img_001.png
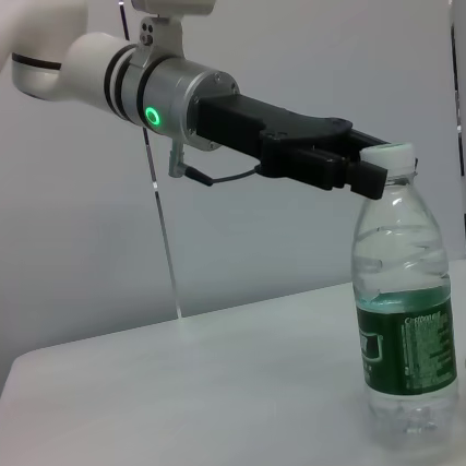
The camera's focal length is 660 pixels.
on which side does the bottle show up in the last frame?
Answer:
right
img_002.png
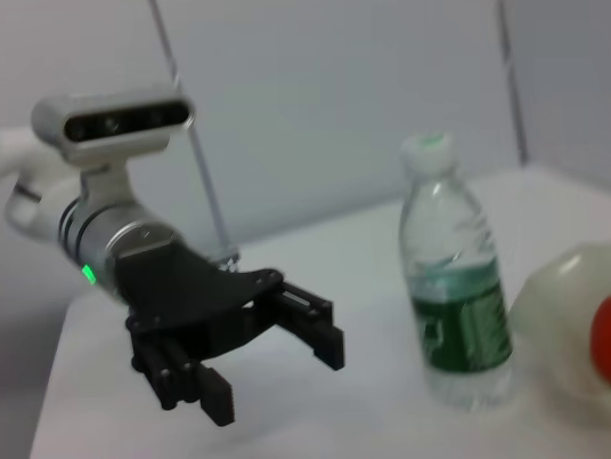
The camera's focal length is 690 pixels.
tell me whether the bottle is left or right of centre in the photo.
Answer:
right
